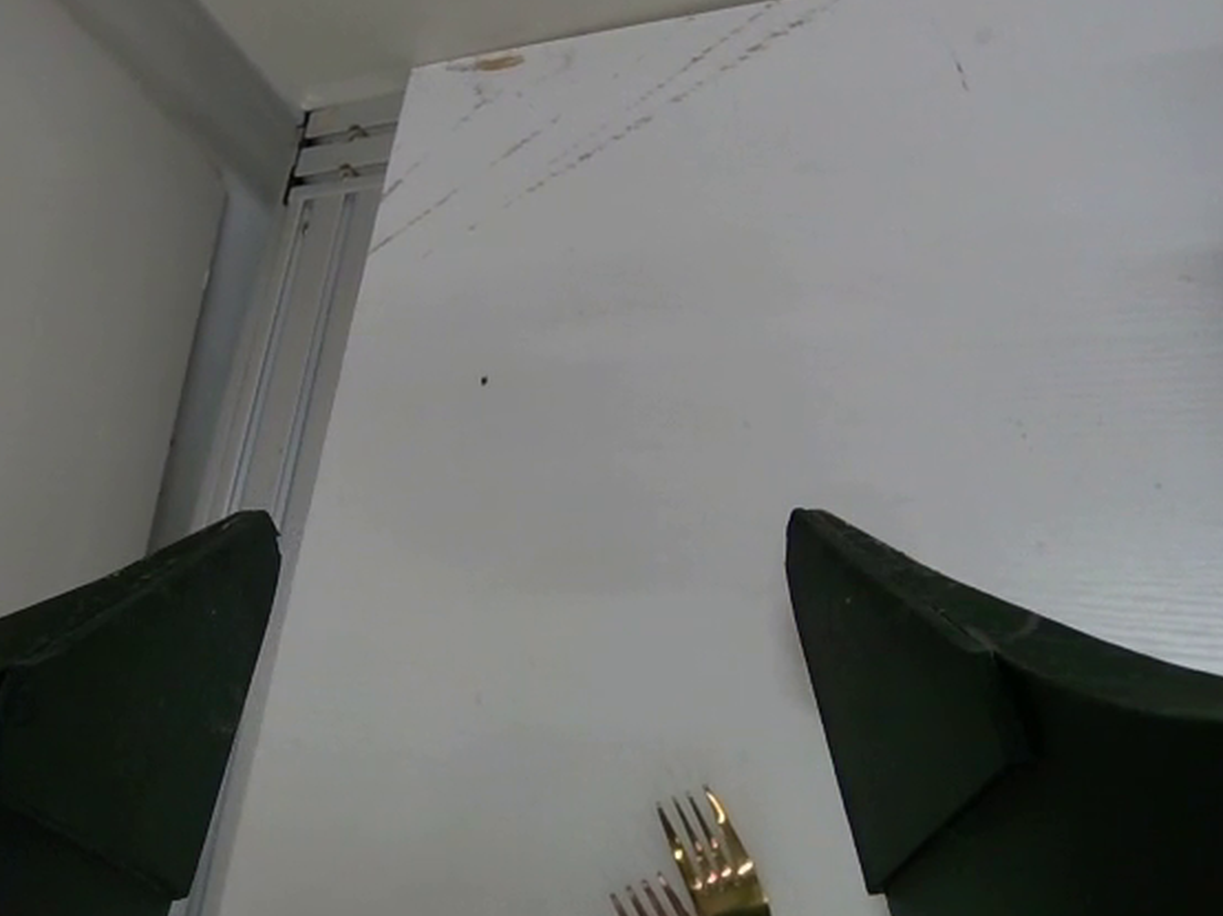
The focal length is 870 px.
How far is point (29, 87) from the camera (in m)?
0.458
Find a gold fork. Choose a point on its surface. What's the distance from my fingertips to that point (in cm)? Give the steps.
Where the fingertips would meet: at (524, 530), depth ≈ 14.9 cm
Gold fork: at (716, 866), depth ≈ 29.0 cm
Forward = object depth − fingertip depth = 29.0 − 14.9 = 14.1 cm
Right of the fingertips ≈ 5.9 cm
Down from the fingertips ≈ 12.9 cm
Straight-line distance = √(forward² + right² + down²) = √(14.1² + 5.9² + 12.9²) = 20.0 cm
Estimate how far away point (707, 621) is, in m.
0.326
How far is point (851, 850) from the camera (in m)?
0.282
